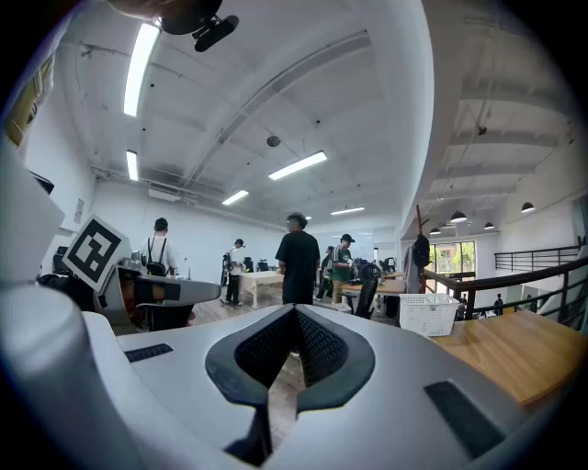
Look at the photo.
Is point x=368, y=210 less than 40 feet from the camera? Yes.
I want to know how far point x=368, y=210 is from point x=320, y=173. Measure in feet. 9.3
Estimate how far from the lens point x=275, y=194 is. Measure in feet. 16.4
